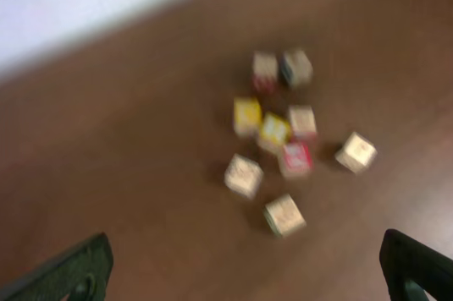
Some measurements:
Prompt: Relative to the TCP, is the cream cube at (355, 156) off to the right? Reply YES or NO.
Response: YES.

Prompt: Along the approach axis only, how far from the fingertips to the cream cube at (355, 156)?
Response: Approx. 222 mm.

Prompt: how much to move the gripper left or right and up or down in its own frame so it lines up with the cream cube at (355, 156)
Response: Right 129 mm, down 81 mm.

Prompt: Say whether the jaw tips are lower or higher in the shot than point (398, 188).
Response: Lower.

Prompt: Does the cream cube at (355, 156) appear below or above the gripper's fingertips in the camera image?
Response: Above.

